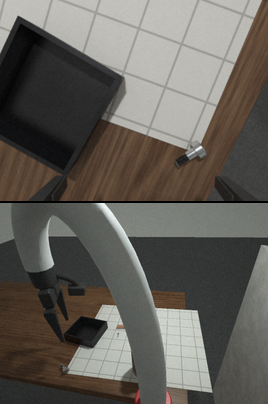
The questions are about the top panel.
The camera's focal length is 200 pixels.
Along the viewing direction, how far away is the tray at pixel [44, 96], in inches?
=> about 8.8 in
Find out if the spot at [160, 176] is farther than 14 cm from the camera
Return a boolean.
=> true
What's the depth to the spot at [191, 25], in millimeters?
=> about 217 mm
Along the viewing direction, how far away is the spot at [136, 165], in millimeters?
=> about 235 mm
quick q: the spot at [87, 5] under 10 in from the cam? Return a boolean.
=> true
